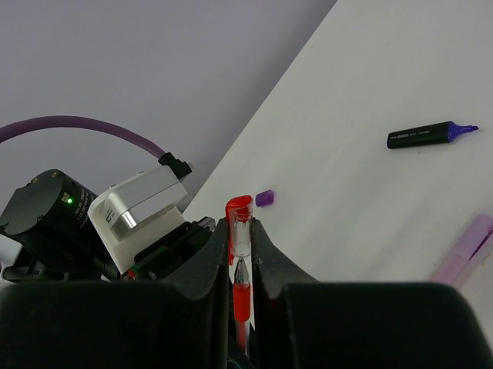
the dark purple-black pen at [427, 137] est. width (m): 0.025
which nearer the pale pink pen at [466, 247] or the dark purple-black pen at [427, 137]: pale pink pen
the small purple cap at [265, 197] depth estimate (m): 0.524
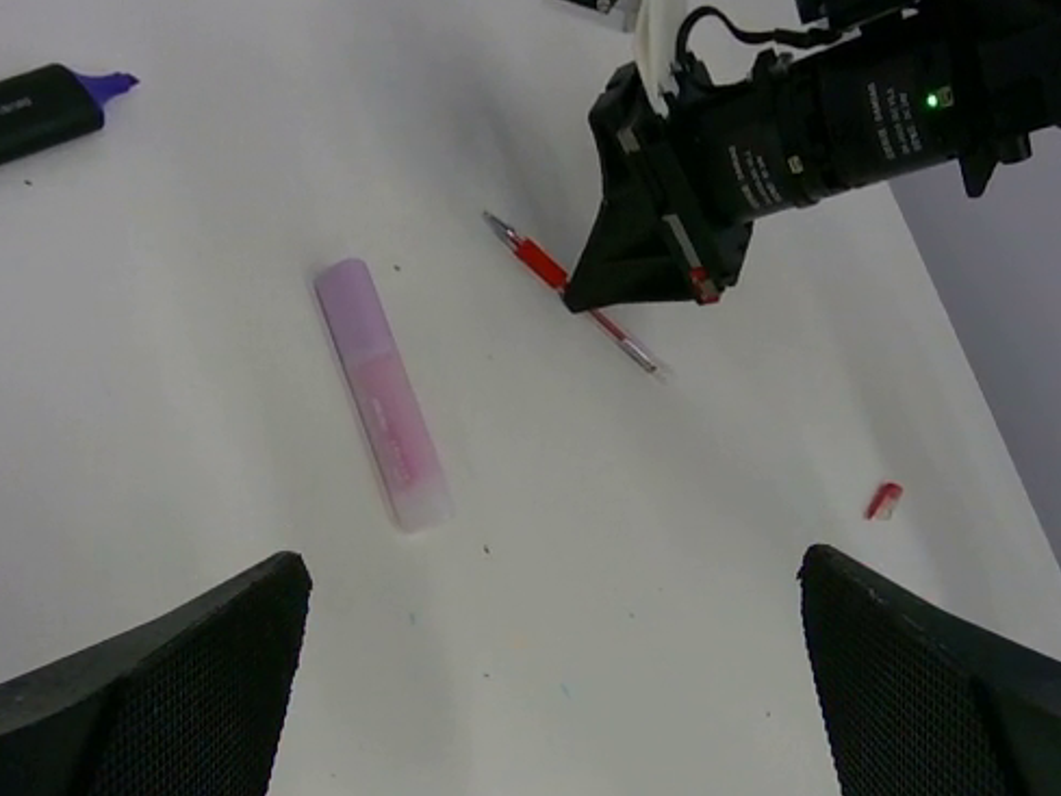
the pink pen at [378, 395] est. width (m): 0.025
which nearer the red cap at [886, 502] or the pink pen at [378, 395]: pink pen
